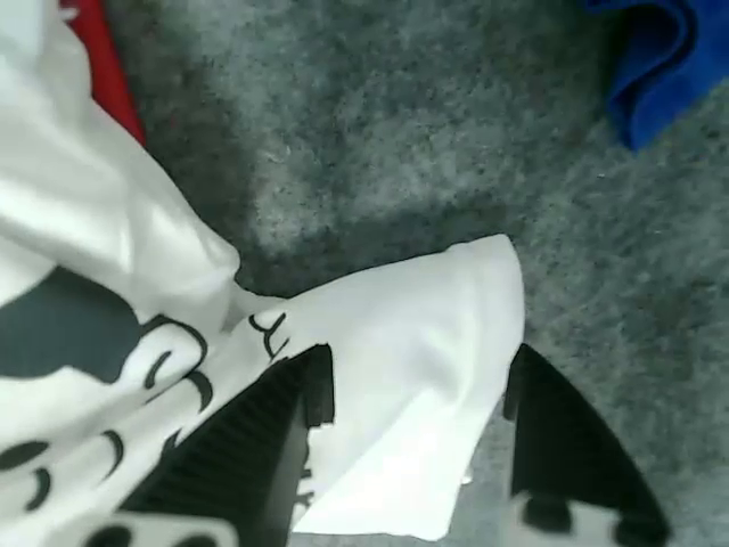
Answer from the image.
- What's the distance to the white shirt near (x=115, y=262) from the camera position (millimetres)?
- Somewhere near 106 millimetres.
- How far off is the point at (x=619, y=111) from whoever took this picture (millimetres)?
- The camera is 144 millimetres from the point at (x=619, y=111).
- Which of these is closer to the viewer: the point at (x=640, y=38) or the point at (x=54, y=101)?
- The point at (x=54, y=101), I think.
- Work out how far the white shirt near (x=115, y=262) is from the point at (x=353, y=22). Give it in millimetres.
- The distance is about 82 millimetres.
- The point at (x=63, y=293) closer than the point at (x=353, y=22)? True or false?
- True.
- depth of the point at (x=238, y=400)
Give it in millimetres.
- About 104 millimetres from the camera.
- The point at (x=173, y=415) — depth (millimetres)?
- I'd estimate 122 millimetres.
